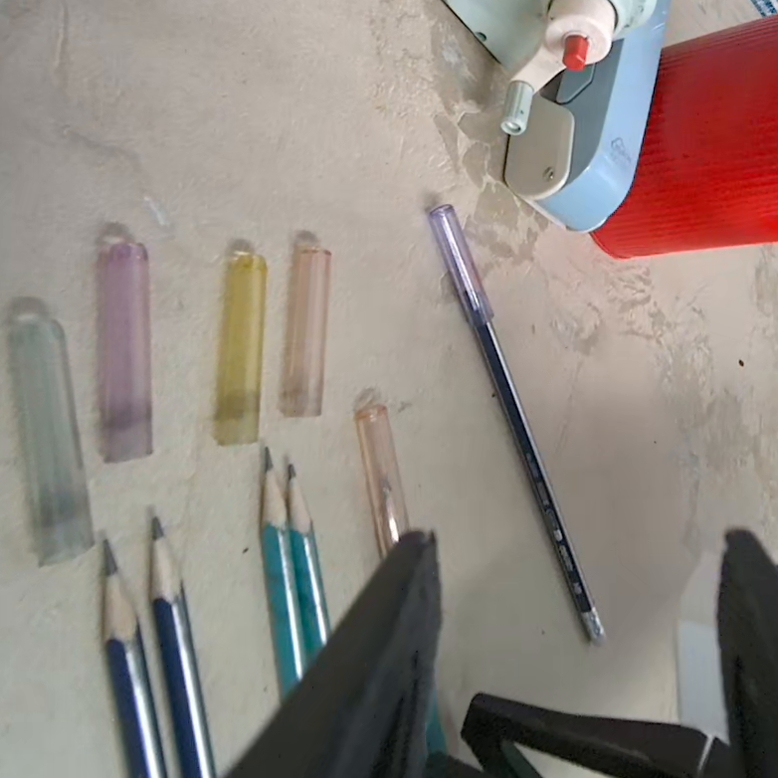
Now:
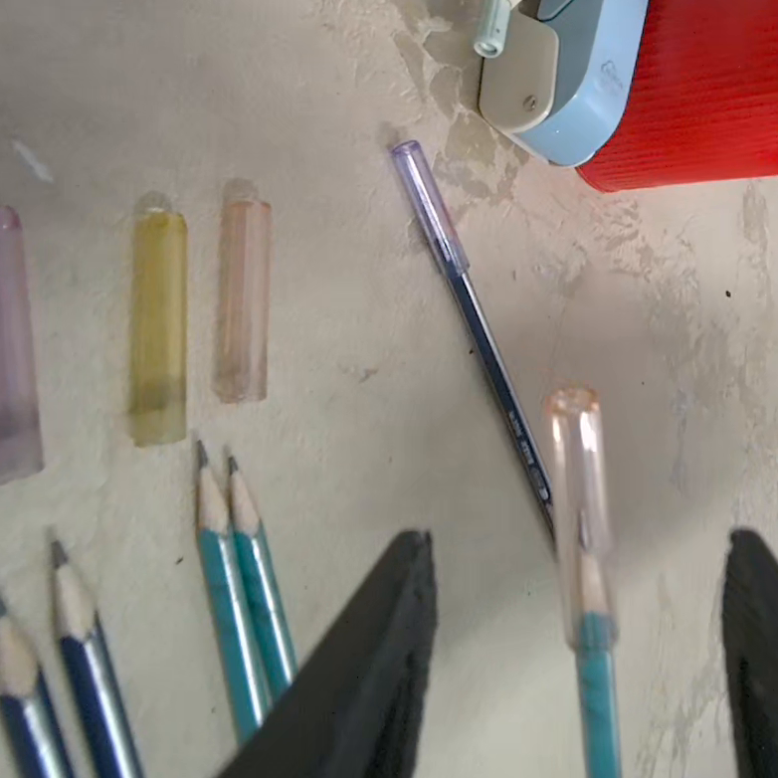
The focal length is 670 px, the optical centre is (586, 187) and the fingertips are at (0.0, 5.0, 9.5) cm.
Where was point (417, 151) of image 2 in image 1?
[450, 214]
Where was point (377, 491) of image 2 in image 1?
[408, 513]
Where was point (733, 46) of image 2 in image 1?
[728, 125]
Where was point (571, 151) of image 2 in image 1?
[585, 218]
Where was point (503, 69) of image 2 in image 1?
[526, 144]
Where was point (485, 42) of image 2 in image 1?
[510, 121]
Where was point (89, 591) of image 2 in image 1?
[176, 564]
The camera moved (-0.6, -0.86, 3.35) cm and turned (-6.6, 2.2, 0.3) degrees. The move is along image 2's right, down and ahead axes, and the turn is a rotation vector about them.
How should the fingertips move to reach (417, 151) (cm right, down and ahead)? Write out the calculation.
Match in image 1: (450, 214)
Lens distortion: small, but non-square pixels can throw off triangulation
Estimated depth ≈ 22.1 cm
Right of the camera = (x - centre x) * depth / focal length = (417 - 586) * 22.1 / 670 = -5.6 cm
Down from the camera = (y - centre y) * depth / focal length = (151 - 187) * 22.1 / 670 = -1.2 cm
From the fingertips = (right, down, depth) - fingertips = (-5.6, -1.2, 22.1) - (0.0, 5.0, 9.5) = (-5.6, -6.2, 12.6) cm
If I closed now, would that point be between the fingertips? no
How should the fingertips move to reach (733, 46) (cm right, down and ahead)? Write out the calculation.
Match in image 1: (728, 125)
Lens distortion: small
Without the rotation = (728, 125) rotated by (6.6, -2.2, -0.3) degrees = (703, 46)
Shift in x = 703 - 733 = -30 px
Pixels from centre = 703 - 586 = 117 px
Depth = (focal length * move right - pixels from centre * move ahead) / shift = (670 * (-0.6) - 117 * 3.35) / (-30) = (-402 - 391.95) / (-30) = -793.95 / (-30) = 26.5 cm
Right of the camera ≈ 5.8 cm
Down from the camera ≈ -5.2 cm
From the fingertips = (right, down, depth) - fingertips = (5.8, -5.2, 26.5) - (0.0, 5.0, 9.5) = (5.8, -10.2, 17.0) cm
If I closed now, would that point be between the fingertips? no
